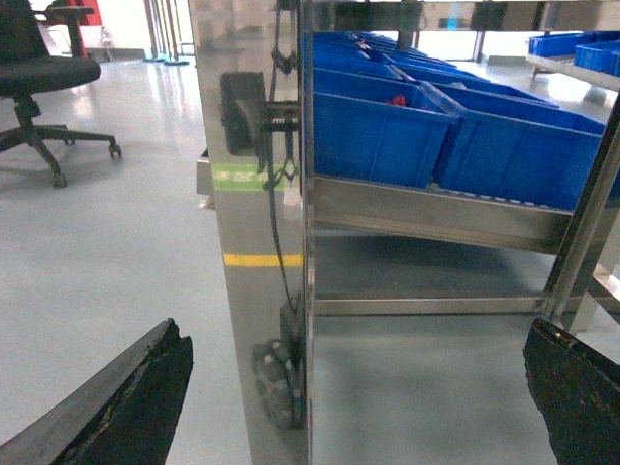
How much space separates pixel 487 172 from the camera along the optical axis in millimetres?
859

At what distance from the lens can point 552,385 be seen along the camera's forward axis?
87 millimetres

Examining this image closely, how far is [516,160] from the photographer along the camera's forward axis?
84.6cm

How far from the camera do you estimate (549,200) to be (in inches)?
35.26

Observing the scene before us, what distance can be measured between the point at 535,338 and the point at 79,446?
9.4cm

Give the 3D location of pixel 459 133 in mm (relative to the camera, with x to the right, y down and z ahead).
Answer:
(302, -200, 812)

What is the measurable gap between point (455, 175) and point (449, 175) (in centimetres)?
1.3

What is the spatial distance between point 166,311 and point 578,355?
98.2 cm

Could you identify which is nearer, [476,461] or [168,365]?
[168,365]

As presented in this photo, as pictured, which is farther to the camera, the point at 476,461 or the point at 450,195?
the point at 450,195

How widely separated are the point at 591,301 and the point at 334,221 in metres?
0.55

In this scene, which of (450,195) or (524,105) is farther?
(524,105)

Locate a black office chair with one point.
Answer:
[38,63]

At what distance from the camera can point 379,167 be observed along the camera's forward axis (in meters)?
0.85

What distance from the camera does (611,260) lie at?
749 millimetres

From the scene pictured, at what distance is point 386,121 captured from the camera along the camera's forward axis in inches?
31.29

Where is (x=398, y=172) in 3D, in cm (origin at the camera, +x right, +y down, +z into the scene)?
(18.6, -12.6, 85.1)

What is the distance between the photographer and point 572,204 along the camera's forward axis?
2.943 feet
